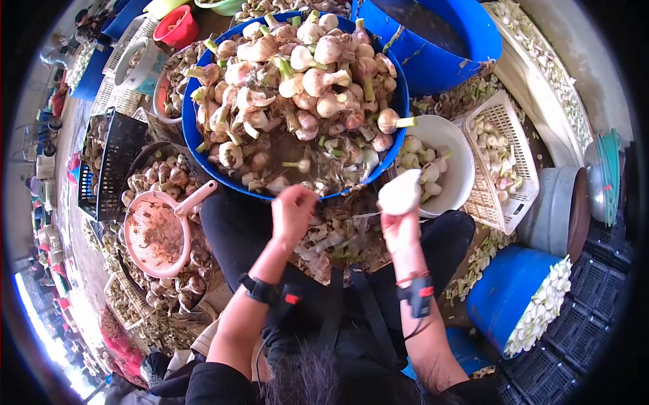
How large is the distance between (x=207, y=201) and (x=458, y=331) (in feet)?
5.34

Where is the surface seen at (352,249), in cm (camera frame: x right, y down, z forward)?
(8.7, 16.1, 59.7)

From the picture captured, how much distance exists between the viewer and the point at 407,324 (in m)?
0.29

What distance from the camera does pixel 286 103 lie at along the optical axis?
41.2cm

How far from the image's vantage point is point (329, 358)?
10.83 inches

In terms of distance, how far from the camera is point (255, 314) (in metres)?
0.29

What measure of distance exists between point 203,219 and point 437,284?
564mm

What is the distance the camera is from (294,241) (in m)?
0.34

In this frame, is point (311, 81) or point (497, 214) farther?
point (497, 214)

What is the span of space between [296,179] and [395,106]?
0.33 meters

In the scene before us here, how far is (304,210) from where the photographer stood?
365 mm

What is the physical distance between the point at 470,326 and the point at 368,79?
160.4cm

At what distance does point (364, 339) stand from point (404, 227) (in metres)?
0.23

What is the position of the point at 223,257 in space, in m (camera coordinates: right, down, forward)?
(-0.210, 0.132, 0.390)

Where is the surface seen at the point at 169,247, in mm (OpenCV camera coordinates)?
(-447, 152, 467)

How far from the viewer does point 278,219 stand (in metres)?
0.35

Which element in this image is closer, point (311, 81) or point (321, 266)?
point (311, 81)

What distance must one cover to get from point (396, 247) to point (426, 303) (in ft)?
0.39

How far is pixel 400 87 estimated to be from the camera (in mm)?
454

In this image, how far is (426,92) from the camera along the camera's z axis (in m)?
0.77
